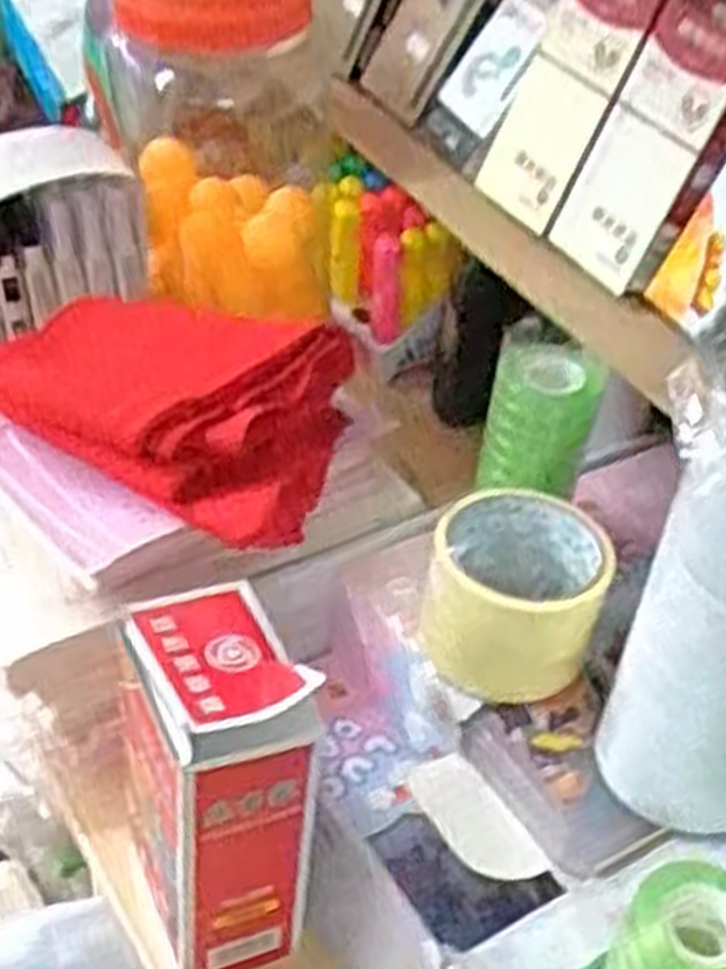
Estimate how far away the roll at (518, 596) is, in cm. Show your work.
Edge pixels: (514, 488), (514, 705)
True size ≈ 11.3 cm
Size in the image = 705 - 488 = 217 px
Focal length ≈ 1260 px
Distance = focal length · true size / size in the image = 1260 · 11.3 / 217 = 65.6 cm
